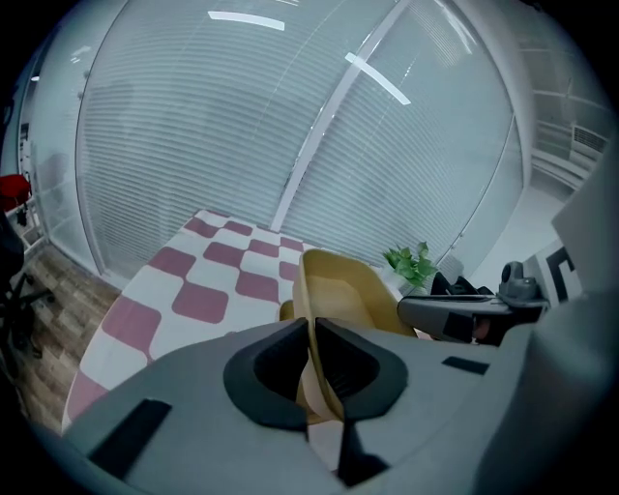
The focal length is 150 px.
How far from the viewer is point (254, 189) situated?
0.438 metres

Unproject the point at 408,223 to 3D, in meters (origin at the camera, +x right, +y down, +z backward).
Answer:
(0.470, -0.109, -0.618)

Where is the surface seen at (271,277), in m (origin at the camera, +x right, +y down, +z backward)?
(-0.087, 0.070, -0.313)

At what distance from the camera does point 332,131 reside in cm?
38.3

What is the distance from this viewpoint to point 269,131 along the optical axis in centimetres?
35.4

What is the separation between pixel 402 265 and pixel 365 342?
0.397 metres

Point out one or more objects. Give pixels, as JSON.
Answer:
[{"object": "thin wall", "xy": [308, 290]}]

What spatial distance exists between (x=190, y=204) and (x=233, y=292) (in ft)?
1.320

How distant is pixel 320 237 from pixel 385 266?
0.271 m

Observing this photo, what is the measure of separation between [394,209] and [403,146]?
10.11 inches

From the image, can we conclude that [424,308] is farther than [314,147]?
No

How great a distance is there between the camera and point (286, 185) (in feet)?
1.427

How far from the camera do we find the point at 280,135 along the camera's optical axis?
368 millimetres

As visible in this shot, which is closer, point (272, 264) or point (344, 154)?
point (272, 264)

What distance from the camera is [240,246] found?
0.351 meters

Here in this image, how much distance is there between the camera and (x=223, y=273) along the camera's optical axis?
26.1 cm

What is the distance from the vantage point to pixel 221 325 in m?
0.182

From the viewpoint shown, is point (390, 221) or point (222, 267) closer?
point (222, 267)
